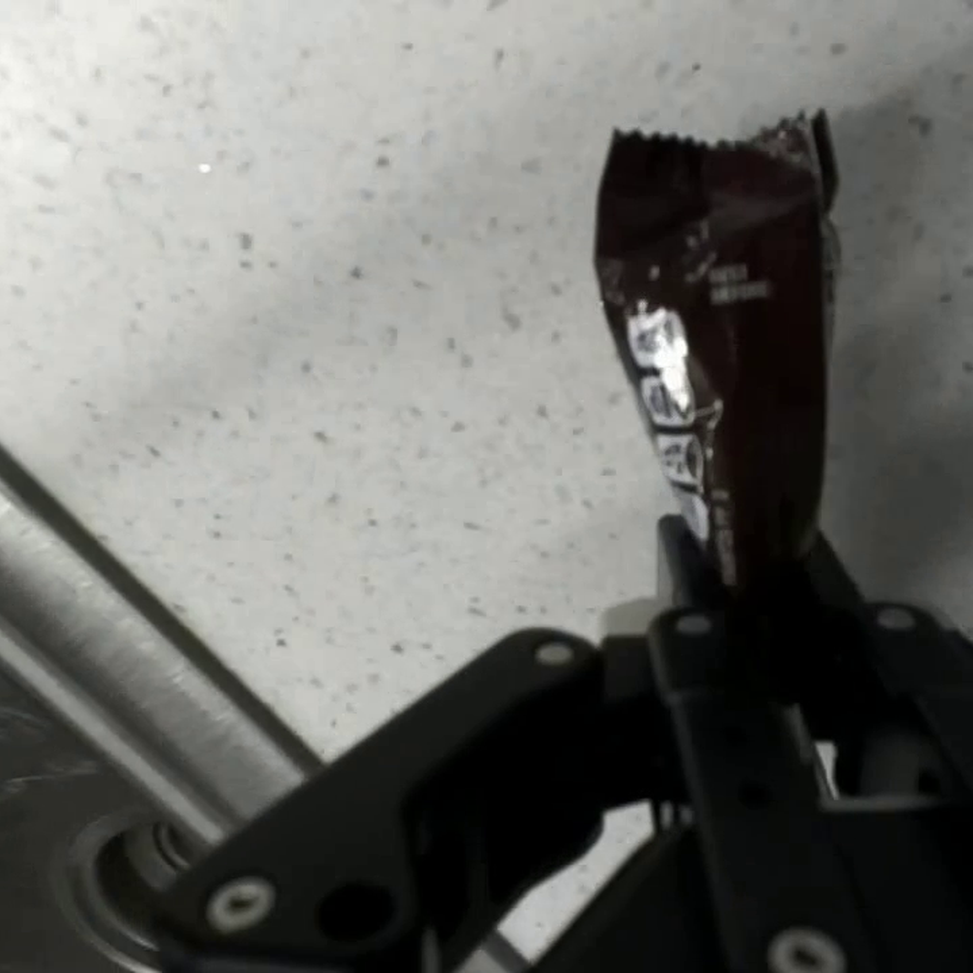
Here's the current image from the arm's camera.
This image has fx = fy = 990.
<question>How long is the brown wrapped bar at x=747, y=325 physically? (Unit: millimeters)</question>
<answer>55 millimetres</answer>
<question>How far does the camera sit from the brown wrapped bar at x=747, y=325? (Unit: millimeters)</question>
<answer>126 millimetres</answer>
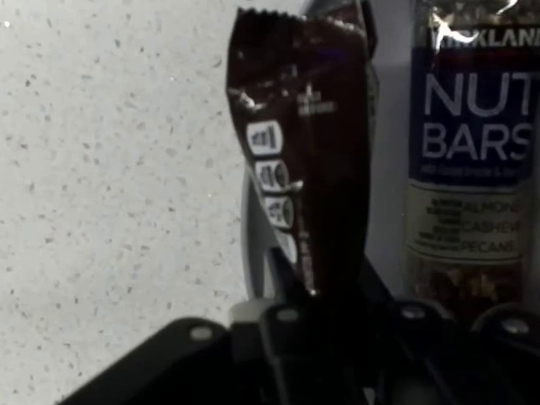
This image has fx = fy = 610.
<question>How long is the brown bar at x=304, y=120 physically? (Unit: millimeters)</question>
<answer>54 millimetres</answer>
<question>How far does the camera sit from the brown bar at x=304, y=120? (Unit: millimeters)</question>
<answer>126 millimetres</answer>
